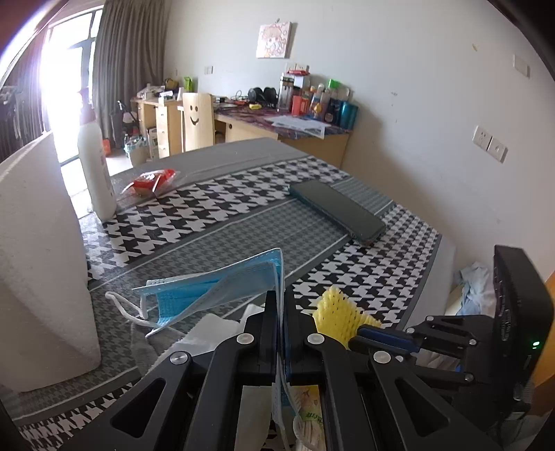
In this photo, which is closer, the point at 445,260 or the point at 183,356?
the point at 183,356

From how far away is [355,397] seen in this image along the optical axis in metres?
0.049

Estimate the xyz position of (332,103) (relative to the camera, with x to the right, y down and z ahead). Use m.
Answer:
(0.286, -0.743, 0.947)

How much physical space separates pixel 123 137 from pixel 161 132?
141.1 cm

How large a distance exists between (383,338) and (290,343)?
0.377ft

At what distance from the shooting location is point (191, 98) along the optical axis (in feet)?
2.879

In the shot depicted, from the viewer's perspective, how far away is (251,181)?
368 mm

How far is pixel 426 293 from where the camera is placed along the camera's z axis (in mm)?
233

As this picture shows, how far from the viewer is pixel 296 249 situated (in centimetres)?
25.7

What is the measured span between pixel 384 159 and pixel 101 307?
1193mm

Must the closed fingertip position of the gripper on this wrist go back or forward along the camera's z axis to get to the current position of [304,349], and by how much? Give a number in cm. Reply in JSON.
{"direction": "back", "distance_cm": 5.6}

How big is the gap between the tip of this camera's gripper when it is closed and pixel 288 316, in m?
0.038

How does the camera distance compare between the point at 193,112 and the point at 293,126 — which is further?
the point at 193,112

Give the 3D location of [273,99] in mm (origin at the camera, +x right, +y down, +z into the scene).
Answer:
(-33, -869, 1097)

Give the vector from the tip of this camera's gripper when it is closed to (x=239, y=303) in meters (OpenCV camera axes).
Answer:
(-0.037, 0.023, 0.063)

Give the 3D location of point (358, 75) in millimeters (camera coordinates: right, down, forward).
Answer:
(418, -875, 809)

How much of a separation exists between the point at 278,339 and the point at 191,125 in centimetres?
125.5

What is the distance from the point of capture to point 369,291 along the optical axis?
22.5 cm

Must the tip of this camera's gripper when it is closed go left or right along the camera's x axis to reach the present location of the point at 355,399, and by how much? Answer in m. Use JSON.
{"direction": "right", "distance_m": 0.023}

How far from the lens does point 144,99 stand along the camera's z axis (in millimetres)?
1690

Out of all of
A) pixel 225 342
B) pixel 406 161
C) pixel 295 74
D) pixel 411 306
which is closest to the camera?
pixel 225 342

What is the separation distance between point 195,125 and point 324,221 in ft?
3.407

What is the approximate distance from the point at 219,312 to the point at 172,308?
0.170ft

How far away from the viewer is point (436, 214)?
86.7cm

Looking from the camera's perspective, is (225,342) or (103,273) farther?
(103,273)

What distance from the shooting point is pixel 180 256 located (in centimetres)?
22.2

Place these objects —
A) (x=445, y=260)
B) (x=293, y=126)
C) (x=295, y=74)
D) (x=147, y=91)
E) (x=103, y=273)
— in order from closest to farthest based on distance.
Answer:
(x=103, y=273) → (x=445, y=260) → (x=293, y=126) → (x=295, y=74) → (x=147, y=91)
